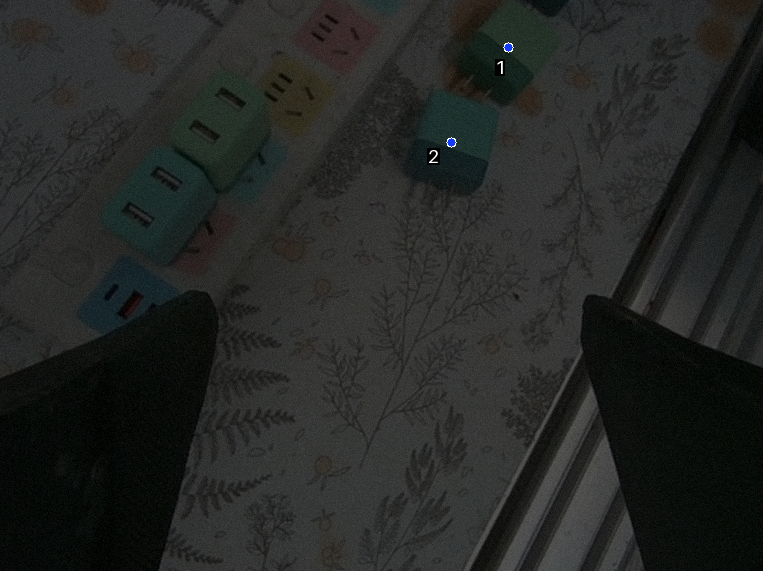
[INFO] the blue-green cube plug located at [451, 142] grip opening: 1.6 in
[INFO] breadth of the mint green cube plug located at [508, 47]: 2.0 in
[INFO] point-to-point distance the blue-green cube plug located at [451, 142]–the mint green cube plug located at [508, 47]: 2.6 in
